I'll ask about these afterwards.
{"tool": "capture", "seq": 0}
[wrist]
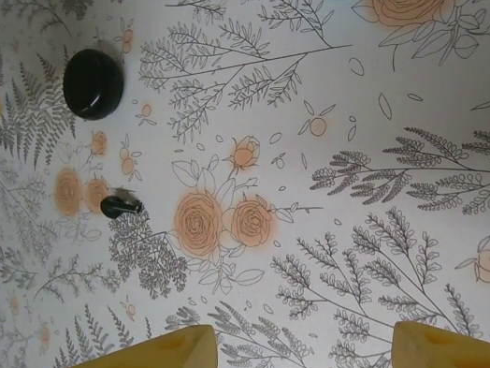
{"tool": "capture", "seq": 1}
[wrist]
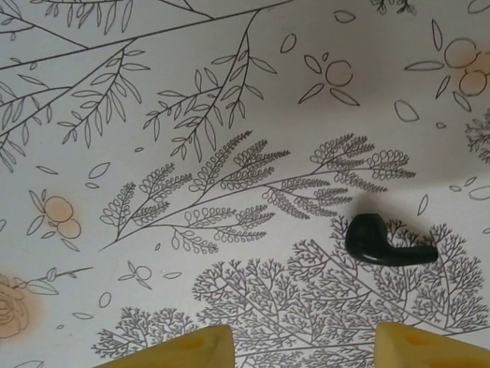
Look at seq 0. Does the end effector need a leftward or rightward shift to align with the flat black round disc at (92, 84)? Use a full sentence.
With the gripper as reference, the flat black round disc at (92, 84) sits to the left.

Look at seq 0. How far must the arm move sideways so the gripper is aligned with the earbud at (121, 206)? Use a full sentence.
Relative to the jaws, the side-to-side position of the earbud at (121, 206) is 122 mm to the left.

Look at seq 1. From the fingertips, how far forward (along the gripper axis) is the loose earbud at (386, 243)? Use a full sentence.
Depth-wise, along the approach, the loose earbud at (386, 243) lies in front of the fingers by 31 mm.

